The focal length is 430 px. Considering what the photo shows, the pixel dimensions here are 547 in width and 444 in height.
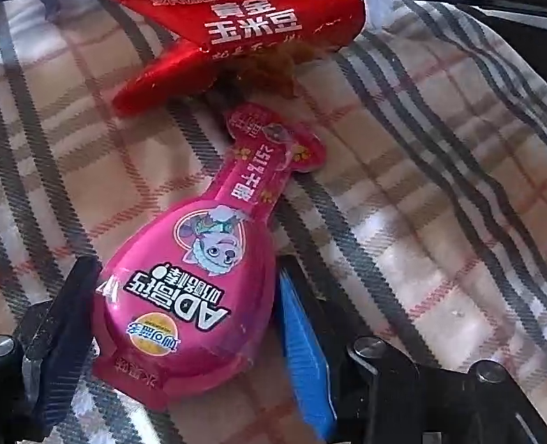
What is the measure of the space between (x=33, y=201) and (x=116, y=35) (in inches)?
3.16

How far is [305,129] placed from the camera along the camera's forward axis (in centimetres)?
15.1

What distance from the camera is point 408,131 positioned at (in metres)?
0.169

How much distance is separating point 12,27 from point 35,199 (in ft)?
0.306

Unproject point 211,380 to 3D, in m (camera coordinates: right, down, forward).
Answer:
(-0.013, 0.038, 0.098)

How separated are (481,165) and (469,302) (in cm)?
6.5

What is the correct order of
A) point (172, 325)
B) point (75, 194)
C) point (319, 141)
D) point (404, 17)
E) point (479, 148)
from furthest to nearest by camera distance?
point (404, 17), point (479, 148), point (319, 141), point (75, 194), point (172, 325)

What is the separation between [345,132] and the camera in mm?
159

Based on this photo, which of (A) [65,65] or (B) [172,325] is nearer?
(B) [172,325]

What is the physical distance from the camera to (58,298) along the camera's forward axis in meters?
0.090

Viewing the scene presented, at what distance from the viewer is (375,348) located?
8.3 centimetres

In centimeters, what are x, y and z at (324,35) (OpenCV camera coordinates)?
(1.7, -5.4, 11.8)

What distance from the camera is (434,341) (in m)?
0.126

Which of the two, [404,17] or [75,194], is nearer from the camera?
[75,194]

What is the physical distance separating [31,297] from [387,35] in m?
0.187

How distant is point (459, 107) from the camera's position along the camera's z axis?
18.0 centimetres

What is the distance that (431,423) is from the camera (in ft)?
0.244

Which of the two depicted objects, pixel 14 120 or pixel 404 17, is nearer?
pixel 14 120

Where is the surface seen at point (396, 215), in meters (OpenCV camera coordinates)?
(0.043, -0.001, 0.145)

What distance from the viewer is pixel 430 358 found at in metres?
0.124

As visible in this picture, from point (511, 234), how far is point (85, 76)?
0.177 metres

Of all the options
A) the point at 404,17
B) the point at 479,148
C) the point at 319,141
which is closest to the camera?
the point at 319,141
